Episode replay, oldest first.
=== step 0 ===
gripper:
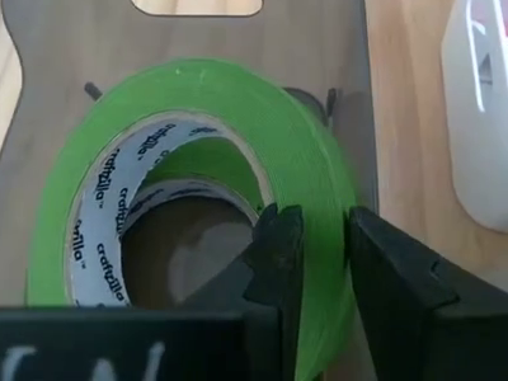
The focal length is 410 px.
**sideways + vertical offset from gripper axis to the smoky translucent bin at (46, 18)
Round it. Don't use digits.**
sixteen centimetres left, then five centimetres up

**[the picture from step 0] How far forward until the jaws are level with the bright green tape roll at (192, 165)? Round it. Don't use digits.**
five centimetres

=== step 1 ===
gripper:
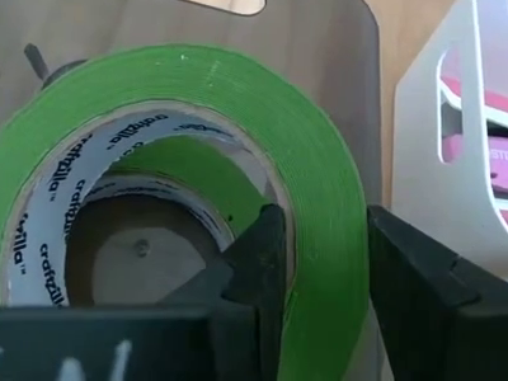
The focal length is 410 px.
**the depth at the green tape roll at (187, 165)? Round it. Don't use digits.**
fifteen centimetres

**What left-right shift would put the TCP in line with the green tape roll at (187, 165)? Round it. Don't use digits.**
five centimetres left

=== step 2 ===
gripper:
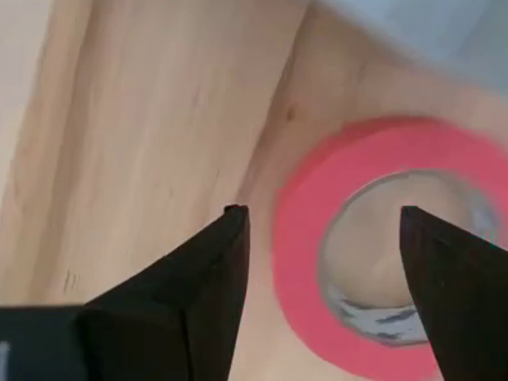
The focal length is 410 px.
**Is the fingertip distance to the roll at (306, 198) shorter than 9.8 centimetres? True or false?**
true

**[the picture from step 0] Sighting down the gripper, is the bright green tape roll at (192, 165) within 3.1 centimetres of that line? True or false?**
false

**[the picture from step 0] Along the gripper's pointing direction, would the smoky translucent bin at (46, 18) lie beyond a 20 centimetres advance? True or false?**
false

